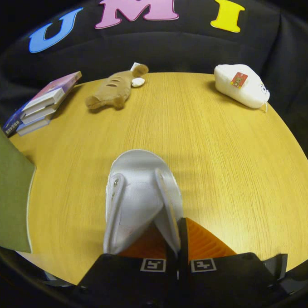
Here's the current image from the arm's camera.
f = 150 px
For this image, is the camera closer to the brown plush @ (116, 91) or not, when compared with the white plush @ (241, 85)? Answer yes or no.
no
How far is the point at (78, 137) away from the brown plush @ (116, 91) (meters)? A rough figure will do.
0.18 meters
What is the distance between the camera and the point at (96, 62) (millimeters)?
541 millimeters
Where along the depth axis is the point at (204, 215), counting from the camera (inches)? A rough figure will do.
8 inches
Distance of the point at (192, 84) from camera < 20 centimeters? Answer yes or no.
no
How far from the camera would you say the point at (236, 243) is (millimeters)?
163 millimeters
